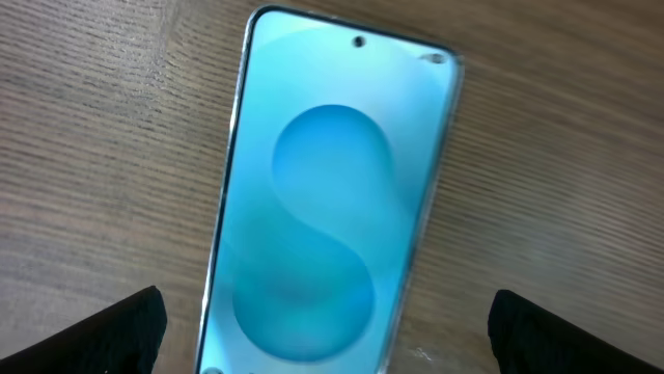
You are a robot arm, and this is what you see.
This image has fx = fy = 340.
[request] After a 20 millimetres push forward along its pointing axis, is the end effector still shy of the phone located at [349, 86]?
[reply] Yes.
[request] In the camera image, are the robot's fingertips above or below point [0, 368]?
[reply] Above.
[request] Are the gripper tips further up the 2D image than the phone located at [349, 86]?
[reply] No.
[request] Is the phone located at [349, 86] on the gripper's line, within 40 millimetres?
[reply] No.
